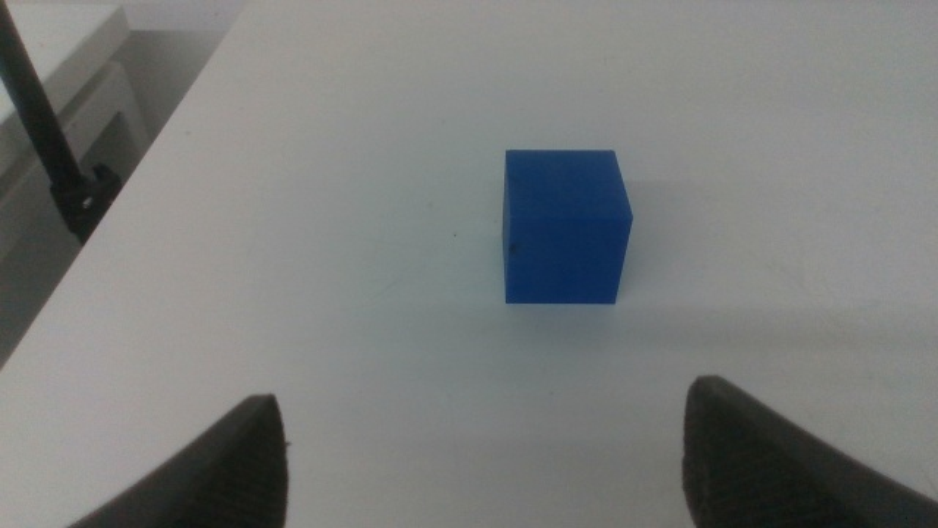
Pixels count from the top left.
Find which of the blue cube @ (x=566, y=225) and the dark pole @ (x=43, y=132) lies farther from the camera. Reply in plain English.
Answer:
The dark pole is deeper.
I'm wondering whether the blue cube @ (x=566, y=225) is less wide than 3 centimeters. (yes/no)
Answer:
no
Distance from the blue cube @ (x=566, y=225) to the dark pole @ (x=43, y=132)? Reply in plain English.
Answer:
About 36.1 centimeters.
